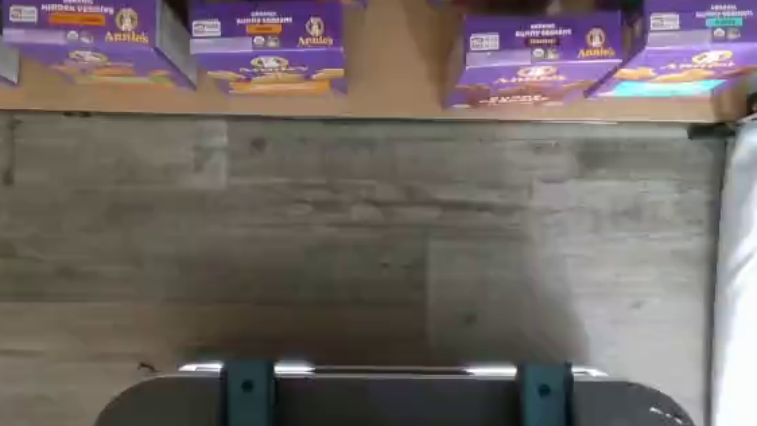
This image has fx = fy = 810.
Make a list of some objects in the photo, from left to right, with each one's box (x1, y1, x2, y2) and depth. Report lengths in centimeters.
purple snack box: [191, 1, 348, 96], 72.0 cm
purple snack box: [446, 12, 624, 108], 71.2 cm

